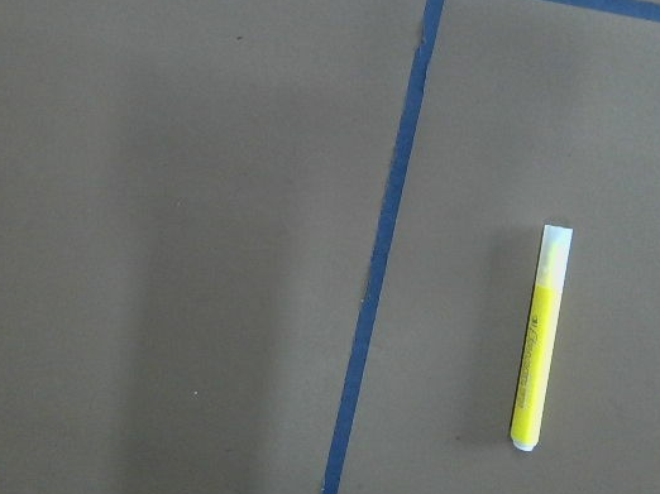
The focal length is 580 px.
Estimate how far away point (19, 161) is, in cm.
36.0
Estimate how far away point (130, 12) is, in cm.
35.3
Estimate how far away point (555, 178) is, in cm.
34.4
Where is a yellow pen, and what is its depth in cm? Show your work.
Position in the image: (541, 324)
Edges: (522, 449), (558, 227)
Span in the image = sqrt((558 - 522)^2 + (449 - 227)^2) = 225 px
Real span: about 13.3 cm
Depth = focal length * real span / span in the image = 580 * 13.3 / 225 = 34.3 cm
